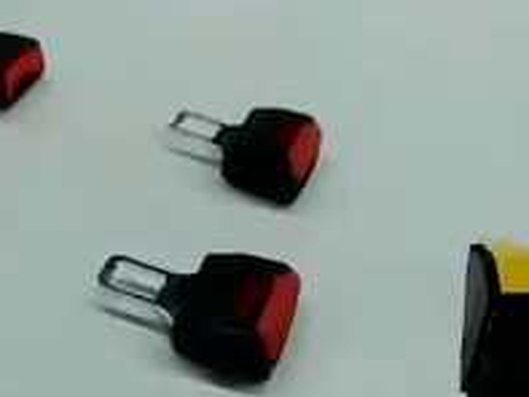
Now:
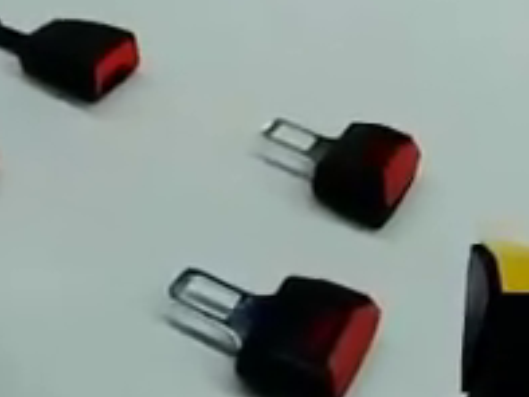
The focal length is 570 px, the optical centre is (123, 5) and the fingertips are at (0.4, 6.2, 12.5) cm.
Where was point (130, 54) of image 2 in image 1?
[36, 61]
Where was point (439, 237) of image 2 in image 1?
[347, 208]
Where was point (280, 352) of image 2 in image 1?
[213, 324]
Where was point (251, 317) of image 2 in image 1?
[178, 295]
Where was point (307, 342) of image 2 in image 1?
[236, 311]
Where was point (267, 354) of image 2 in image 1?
[201, 327]
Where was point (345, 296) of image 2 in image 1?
[265, 267]
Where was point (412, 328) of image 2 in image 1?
[332, 292]
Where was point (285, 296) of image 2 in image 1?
[208, 272]
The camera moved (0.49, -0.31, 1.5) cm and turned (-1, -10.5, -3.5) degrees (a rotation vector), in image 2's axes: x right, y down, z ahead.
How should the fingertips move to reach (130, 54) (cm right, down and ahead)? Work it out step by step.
Match in image 1: (36, 61)
Lens distortion: small
With the camera's turn undone = (36, 61) rotated by (1, 10.5, 3.5) degrees = (138, 48)
Disparity in x = 138 − 130 = 8 px, too small to triangulate
Depth by eye ≈ 38.0 cm
Right of the camera = (x − centre x) × depth ÷ focal length = (130 − 123) × 38.0 ÷ 570 = 0.5 cm
Down from the camera = (y − centre y) × depth ÷ focal length = (54 − 5) × 38.0 ÷ 570 = 3.3 cm
Offset = (right, down, depth) − fingertips = (0.5, 3.3, 38.0) − (0.4, 6.2, 12.5) = (0.1, -2.9, 25.5) cm
Between the fingers? no
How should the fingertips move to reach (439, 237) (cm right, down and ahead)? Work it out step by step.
Match in image 1: (347, 208)
Lens distortion: too large to triangulate
Depth by eye ≈ 24.0 cm
Right of the camera ≈ 16.1 cm
Down from the camera ≈ 11.8 cm
Offset = (right, down, depth) − fingertips = (16.1, 11.8, 24.0) − (0.4, 6.2, 12.5) = (15.7, 5.6, 11.5) cm
Between the fingers? no
